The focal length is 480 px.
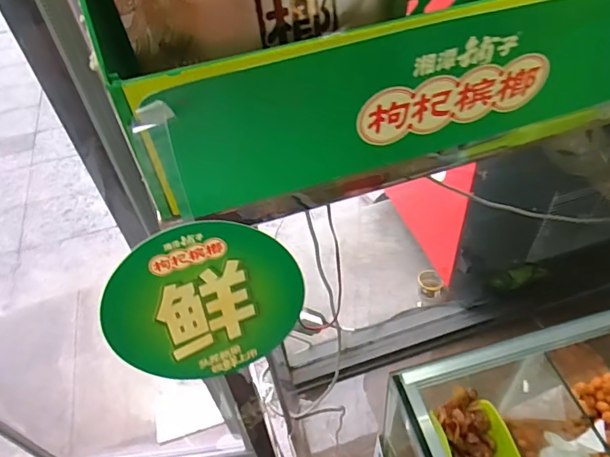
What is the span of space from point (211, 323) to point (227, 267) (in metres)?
0.035

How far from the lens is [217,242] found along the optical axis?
0.732 feet

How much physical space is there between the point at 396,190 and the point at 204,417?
932mm

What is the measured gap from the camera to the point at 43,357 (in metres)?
1.454

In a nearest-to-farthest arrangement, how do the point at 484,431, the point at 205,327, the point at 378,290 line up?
the point at 205,327 < the point at 484,431 < the point at 378,290

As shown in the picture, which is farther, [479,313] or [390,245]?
[390,245]

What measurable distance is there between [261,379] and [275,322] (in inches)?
43.72

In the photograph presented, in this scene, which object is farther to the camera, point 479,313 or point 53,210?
point 53,210

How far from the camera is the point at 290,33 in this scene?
249 millimetres

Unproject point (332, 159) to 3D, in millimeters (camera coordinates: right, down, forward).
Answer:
(26, -65, 447)

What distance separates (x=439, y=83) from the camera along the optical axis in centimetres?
27.6

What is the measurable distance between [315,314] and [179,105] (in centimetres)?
97.2

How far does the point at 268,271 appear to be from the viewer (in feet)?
0.784

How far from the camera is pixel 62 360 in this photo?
1417 millimetres

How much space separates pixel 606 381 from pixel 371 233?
1118 mm

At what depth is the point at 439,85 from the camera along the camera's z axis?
0.278 metres

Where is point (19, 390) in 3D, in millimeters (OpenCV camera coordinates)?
(-848, 481, 1424)

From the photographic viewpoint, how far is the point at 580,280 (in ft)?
5.399

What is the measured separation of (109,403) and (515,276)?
125.5 centimetres

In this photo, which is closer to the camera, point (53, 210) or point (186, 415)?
point (186, 415)

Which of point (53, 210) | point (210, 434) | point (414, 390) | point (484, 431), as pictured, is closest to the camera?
point (414, 390)

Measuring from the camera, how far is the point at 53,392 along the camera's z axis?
139.4 centimetres

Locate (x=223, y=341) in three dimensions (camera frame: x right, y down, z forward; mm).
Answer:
(-43, 60, 255)
